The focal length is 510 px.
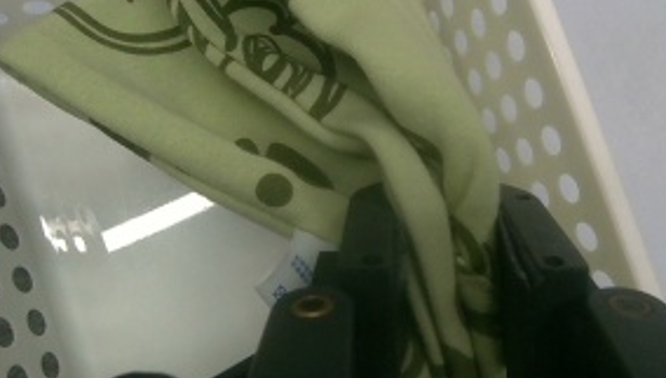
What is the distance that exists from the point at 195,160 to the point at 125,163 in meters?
0.095

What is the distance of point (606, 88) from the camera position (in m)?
0.205

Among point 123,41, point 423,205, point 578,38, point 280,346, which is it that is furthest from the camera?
point 578,38

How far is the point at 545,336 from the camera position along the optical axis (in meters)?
0.074

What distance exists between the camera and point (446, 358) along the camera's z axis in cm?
8.9

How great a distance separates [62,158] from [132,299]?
55 mm

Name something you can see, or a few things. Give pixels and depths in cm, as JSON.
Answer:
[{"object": "perforated white plastic basket", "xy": [547, 113], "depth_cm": 13.2}]

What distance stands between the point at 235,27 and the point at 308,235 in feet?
0.147

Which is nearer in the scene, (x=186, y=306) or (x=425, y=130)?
(x=425, y=130)

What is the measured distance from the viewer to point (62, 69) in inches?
4.16

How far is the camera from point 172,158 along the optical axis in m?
0.106

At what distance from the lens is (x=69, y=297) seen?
18.4 centimetres

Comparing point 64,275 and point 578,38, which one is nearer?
point 64,275

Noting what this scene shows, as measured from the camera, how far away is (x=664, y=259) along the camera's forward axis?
0.661ft

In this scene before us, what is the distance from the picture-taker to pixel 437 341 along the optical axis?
8.9 centimetres

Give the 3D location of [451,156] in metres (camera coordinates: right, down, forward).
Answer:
(0.021, -0.006, 0.088)

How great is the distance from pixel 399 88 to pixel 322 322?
0.140ft

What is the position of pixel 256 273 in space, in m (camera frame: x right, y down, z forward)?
(-0.027, 0.031, 0.188)
